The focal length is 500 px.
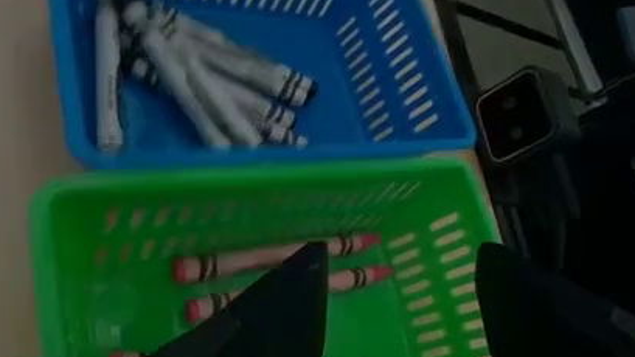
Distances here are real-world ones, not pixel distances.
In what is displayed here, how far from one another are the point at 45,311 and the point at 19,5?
139 mm

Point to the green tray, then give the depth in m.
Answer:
(433,292), 0.211 m

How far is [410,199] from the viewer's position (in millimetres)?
207

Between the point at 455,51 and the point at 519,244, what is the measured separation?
0.431 feet

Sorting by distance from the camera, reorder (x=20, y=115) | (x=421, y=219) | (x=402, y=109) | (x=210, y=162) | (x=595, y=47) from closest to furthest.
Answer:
(x=210, y=162) < (x=20, y=115) < (x=421, y=219) < (x=402, y=109) < (x=595, y=47)

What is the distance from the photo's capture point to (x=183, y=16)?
0.220 metres

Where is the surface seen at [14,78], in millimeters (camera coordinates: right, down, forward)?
(-107, -36, 187)

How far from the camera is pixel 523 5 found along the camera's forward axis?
224.2cm

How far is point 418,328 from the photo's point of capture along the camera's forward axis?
0.215m

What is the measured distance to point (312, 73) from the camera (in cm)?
25.2

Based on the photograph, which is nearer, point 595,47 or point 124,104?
point 124,104

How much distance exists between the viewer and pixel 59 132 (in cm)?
18.7

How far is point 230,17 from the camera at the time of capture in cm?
24.0

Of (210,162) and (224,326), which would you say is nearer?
(224,326)

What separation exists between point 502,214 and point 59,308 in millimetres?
234

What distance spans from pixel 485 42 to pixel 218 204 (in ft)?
6.508

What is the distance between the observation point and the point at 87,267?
163 mm

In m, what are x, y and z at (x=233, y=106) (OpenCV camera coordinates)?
(-0.033, -0.029, 0.206)
